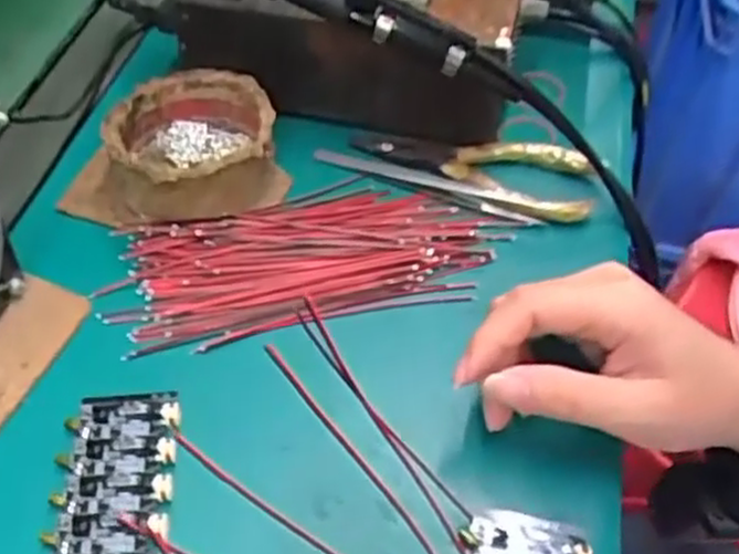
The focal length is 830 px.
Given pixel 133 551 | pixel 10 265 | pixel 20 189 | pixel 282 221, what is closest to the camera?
pixel 133 551

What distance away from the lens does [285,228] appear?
413 mm

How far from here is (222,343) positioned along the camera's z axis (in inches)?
14.78

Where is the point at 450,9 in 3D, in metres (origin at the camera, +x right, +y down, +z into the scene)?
(0.042, -0.140, 0.432)

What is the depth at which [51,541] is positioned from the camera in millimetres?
313

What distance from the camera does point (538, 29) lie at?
52.9 cm

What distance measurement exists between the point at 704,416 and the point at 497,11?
0.734ft

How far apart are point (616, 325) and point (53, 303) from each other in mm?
250

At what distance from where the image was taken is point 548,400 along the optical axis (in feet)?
1.044

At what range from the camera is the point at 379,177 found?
446 millimetres

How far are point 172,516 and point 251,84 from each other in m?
0.225

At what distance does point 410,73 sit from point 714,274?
1.669 ft

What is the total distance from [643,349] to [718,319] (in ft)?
1.818

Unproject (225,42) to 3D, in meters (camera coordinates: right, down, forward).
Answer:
(-0.079, -0.128, 0.445)

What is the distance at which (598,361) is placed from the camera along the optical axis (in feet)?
1.114

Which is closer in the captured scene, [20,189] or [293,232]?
[293,232]

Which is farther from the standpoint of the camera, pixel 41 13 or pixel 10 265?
pixel 41 13

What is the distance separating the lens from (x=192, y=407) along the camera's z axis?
0.349 meters

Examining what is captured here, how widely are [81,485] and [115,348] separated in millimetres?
67

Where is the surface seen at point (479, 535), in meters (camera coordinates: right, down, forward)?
(0.041, 0.097, 0.325)

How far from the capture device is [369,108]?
455mm

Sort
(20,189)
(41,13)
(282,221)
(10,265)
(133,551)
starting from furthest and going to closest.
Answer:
(41,13), (20,189), (282,221), (10,265), (133,551)
